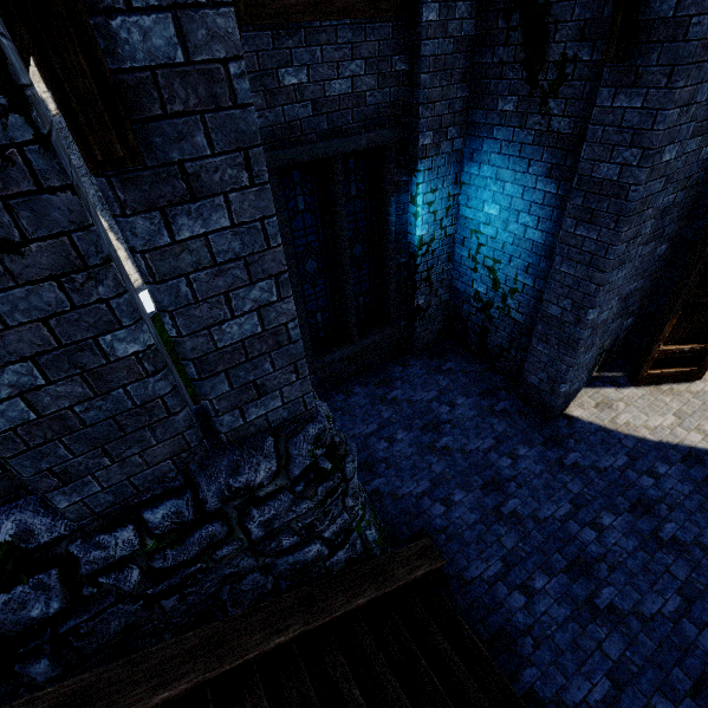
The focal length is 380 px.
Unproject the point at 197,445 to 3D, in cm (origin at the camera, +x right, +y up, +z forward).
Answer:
(-117, -69, 286)

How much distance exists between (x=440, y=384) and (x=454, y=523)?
2997 mm

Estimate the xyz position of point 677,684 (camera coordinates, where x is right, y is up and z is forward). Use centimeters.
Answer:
(355, -362, 407)

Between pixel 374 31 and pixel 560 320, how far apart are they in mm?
4928

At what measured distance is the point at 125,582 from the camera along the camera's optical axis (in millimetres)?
2816

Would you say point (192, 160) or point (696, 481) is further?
point (696, 481)

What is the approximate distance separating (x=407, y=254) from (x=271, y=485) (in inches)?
217

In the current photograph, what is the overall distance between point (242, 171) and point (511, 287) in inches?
237

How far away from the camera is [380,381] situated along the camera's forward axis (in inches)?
322

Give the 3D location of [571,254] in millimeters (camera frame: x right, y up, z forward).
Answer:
(3131, 1421, 5423)

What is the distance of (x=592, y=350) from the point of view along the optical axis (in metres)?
6.27

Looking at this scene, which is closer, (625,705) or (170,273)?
(170,273)

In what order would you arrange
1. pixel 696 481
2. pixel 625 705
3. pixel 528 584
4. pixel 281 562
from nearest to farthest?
pixel 281 562, pixel 625 705, pixel 528 584, pixel 696 481

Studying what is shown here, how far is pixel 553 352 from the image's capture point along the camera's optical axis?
633 centimetres

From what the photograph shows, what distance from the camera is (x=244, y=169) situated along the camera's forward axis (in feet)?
6.79

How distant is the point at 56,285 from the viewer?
1.88 m

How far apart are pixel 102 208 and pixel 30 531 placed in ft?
84.3

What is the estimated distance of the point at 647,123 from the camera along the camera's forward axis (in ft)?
13.5

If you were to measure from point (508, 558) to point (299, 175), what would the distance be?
6.40 meters

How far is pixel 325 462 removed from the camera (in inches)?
139

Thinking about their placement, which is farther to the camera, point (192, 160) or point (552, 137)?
point (552, 137)

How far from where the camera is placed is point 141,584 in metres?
2.90

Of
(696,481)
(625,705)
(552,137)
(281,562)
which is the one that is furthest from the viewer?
(696,481)
